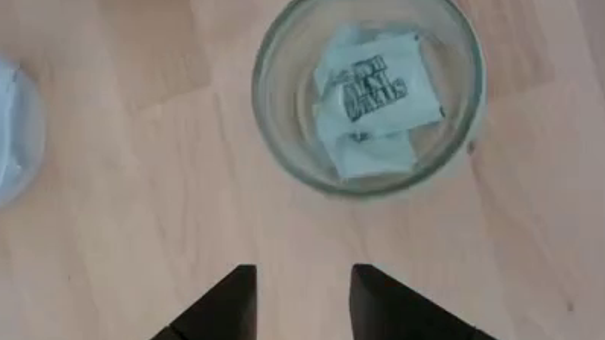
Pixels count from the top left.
Prompt: Is the gripper's aim off the green-and-white Stevia sachet at column 379, row 99 by no more than 0.02 metres? Reply YES or NO.
Response: NO

